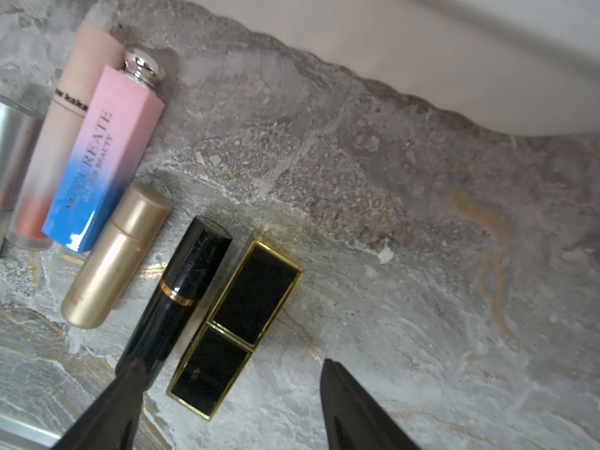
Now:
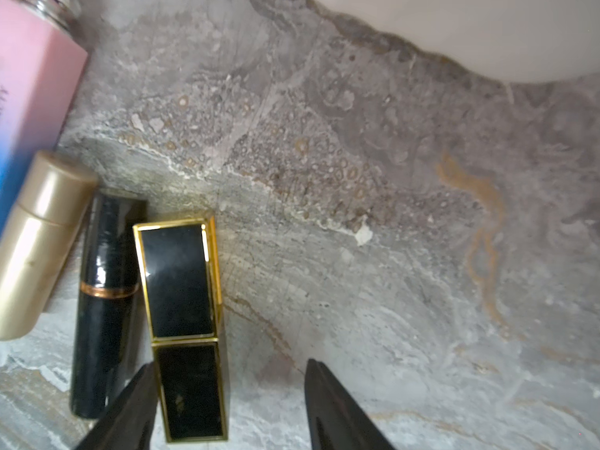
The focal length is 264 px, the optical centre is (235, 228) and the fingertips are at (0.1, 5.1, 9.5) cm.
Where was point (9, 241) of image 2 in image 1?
[101, 251]
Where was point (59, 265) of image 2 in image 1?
[132, 272]
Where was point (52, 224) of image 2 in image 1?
[134, 239]
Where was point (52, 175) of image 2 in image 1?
[141, 202]
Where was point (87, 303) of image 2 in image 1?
[155, 305]
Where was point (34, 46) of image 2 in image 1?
[134, 105]
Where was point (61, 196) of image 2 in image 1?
[144, 218]
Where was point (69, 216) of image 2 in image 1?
[147, 234]
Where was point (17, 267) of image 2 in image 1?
[104, 272]
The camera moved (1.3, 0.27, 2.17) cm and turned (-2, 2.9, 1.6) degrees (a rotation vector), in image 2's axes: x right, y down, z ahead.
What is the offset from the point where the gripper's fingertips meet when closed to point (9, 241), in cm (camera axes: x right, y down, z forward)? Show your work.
Match in image 1: (101, 251)
Lens distortion: small
Corrected for the turn = (101, 251) rotated by (2, -2.9, -1.6) degrees = (85, 246)
Shift in x = 85 - 9 = 76 px
Pixels from centre = 85 - 235 = -150 px
Depth = (focal length * move right - pixels from centre * move ahead) / shift = (264 * 1.3 - (-150) * 2.17) / 76 = (343.2 - (-325.5)) / 76 = 668.7 / 76 = 8.8 cm
Right of the camera = (x - centre x) * depth / focal length = (9 - 235) * 8.8 / 264 = -7.5 cm
Down from the camera = (y - centre y) * depth / focal length = (241 - 228) * 8.8 / 264 = 0.4 cm
Offset = (right, down, depth) - fingertips = (-7.5, 0.4, 8.8) - (0.1, 5.1, 9.5) = (-7.6, -4.7, -0.7) cm
Would the fingertips close on that exact spot? no
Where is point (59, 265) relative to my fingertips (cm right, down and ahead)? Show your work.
Match in image 1: (132, 272)
Lens distortion: small
Corrected for the turn = (132, 272) rotated by (2, -2.9, -1.6) degrees = (118, 266)
Shift in x = 118 - 59 = 59 px
Pixels from centre = 118 - 235 = -117 px
Depth = (focal length * move right - pixels from centre * move ahead) / shift = (264 * 1.3 - (-117) * 2.17) / 59 = (343.2 - (-253.89)) / 59 = 597.09 / 59 = 10.1 cm
Right of the camera = (x - centre x) * depth / focal length = (59 - 235) * 10.1 / 264 = -6.7 cm
Down from the camera = (y - centre y) * depth / focal length = (265 - 228) * 10.1 / 264 = 1.4 cm
Offset = (right, down, depth) - fingertips = (-6.7, 1.4, 10.1) - (0.1, 5.1, 9.5) = (-6.8, -3.7, 0.6) cm
Would the fingertips close on that exact spot? no
